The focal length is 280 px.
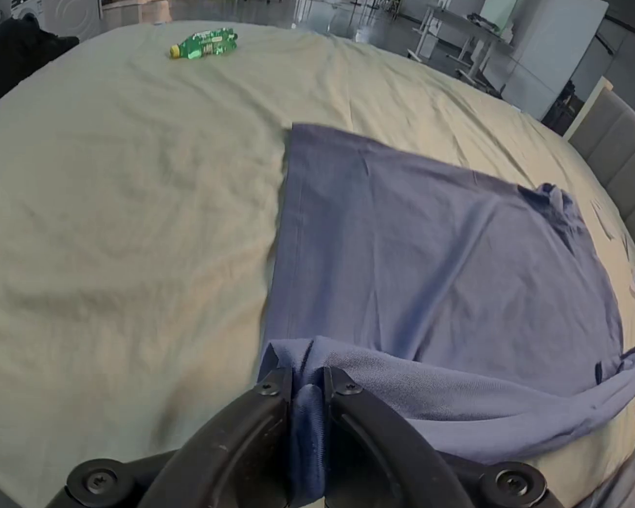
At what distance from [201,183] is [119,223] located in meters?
0.093

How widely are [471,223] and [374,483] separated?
35.2 centimetres

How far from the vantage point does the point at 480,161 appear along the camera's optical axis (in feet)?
1.443

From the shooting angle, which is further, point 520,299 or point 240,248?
point 520,299

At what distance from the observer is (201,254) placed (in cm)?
22.4

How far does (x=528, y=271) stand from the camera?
0.316m

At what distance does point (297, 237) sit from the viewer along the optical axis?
0.837 ft

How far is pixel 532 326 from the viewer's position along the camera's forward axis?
26.8 cm

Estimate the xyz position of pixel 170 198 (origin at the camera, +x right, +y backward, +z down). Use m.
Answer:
(-0.147, -0.248, -0.056)

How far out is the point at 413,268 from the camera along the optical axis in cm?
26.9

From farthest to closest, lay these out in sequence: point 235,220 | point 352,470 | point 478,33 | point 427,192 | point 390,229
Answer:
point 478,33
point 427,192
point 390,229
point 235,220
point 352,470

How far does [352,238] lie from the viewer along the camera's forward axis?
0.883ft

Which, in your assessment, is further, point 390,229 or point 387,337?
point 390,229

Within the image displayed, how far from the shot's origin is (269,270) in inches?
9.08

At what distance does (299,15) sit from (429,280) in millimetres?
4402

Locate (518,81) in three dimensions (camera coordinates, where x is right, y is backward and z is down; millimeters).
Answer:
(2380, -2270, -1996)

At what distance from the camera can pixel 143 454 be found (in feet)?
0.434

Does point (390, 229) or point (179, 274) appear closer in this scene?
point (179, 274)

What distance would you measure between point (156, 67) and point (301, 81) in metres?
0.304

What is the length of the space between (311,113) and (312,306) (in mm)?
308

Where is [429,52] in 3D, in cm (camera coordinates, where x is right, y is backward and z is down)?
(146.1, -273.8, -255.3)

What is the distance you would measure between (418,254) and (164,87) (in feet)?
1.544

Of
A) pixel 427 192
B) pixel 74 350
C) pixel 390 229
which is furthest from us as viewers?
pixel 427 192
